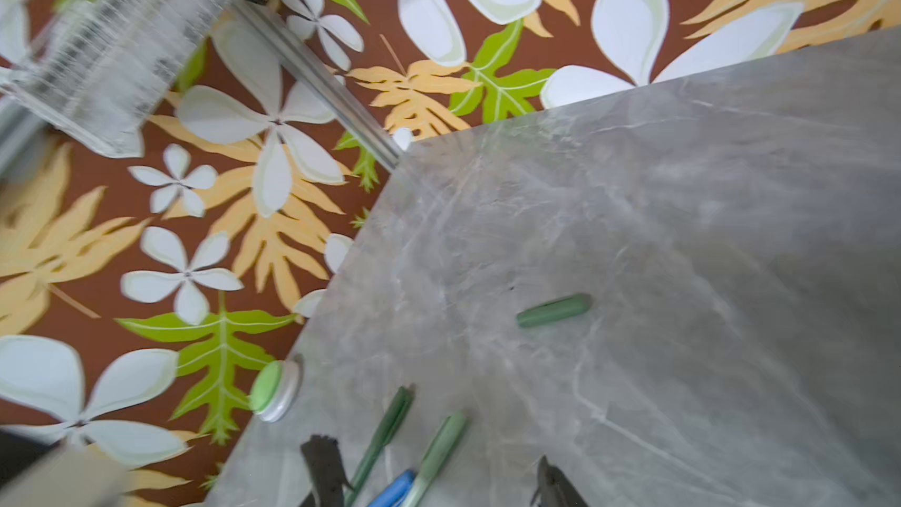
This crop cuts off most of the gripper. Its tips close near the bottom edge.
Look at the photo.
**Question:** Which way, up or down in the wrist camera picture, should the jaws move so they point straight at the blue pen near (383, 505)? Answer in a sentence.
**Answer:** Pointing the TCP at the blue pen near (383, 505) means moving it in the image down.

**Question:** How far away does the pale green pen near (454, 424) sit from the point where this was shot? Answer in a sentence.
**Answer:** The depth at the pale green pen near (454, 424) is 302 millimetres.

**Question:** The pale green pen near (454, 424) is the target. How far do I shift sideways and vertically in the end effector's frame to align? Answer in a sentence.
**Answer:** To center the pale green pen near (454, 424) on the tool axis, the gripper moves 17 millimetres to the right and 147 millimetres down.

